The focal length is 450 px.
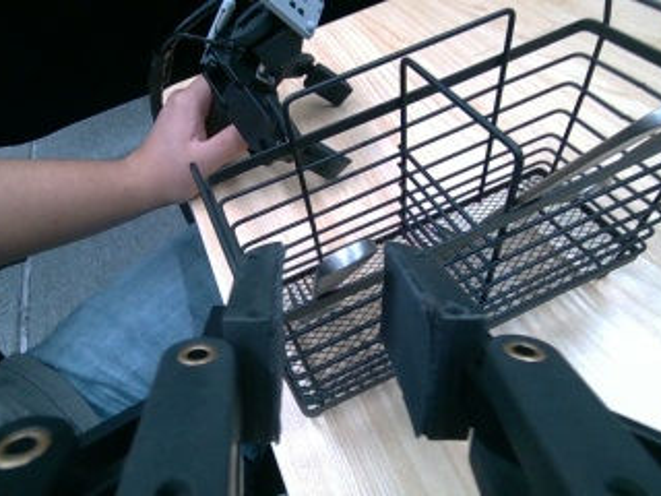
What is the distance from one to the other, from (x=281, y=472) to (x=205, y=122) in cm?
26.2

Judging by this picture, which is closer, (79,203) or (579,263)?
(579,263)

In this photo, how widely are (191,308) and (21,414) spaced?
5.84 inches

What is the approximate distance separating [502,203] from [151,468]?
1.020ft

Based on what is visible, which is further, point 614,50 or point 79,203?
point 614,50

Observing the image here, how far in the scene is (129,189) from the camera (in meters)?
0.347

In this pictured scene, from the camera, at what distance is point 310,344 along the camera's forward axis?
27.4cm

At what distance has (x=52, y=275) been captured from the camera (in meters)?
1.206

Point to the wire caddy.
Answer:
[480,207]

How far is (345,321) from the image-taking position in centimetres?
28.4

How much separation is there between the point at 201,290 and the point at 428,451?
9.69 inches

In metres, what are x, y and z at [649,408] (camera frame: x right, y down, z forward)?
(0.160, 0.081, 0.237)

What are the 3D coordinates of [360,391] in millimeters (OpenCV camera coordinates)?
(16, 78, 247)

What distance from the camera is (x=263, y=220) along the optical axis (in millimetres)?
344

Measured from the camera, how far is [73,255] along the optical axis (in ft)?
4.074

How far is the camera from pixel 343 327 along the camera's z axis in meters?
0.281

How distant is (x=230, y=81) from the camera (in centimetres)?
31.2
